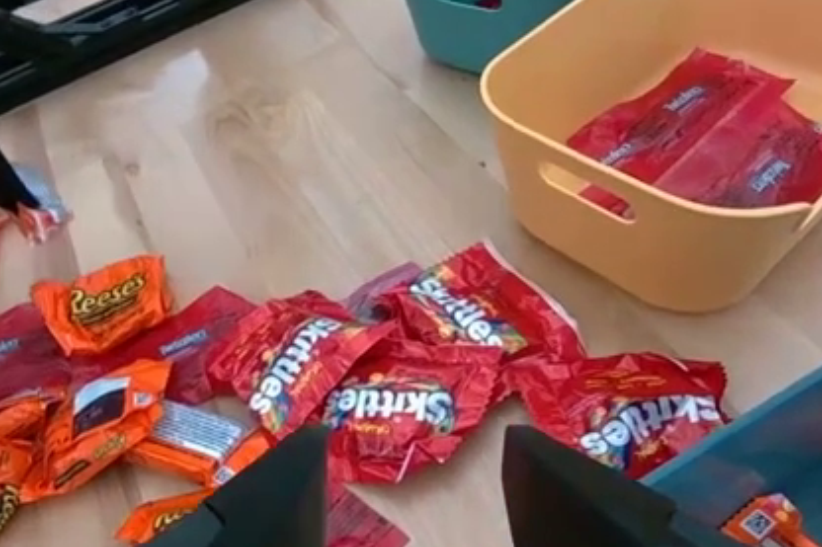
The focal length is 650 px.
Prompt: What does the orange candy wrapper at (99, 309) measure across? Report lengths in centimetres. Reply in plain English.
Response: To fit around the orange candy wrapper at (99, 309), the fingers should spread 6.3 centimetres.

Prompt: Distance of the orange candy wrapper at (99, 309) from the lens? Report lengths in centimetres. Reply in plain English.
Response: Looking through the camera, the orange candy wrapper at (99, 309) is about 34.0 centimetres away.

